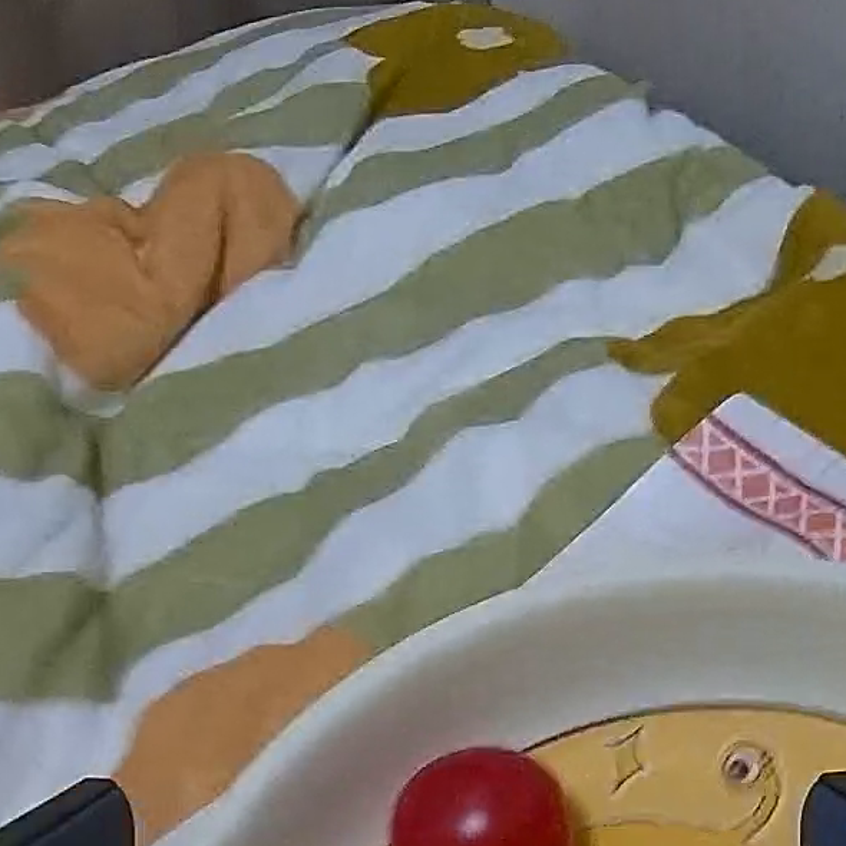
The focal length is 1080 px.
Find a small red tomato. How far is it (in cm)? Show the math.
Location: (478, 836)
Opposite edges: (390, 845), (569, 819)
Size in pixels = sqrt((569 - 390)^2 + (845 - 819)^2) = 181 px
Physical size ≈ 3.2 cm
Distance from the camera = focal length * physical size / size in pixels = 1080 * 3.2 / 181 = 19.1 cm
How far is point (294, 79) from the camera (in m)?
0.851
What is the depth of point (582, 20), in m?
1.024
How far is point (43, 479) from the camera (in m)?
0.550
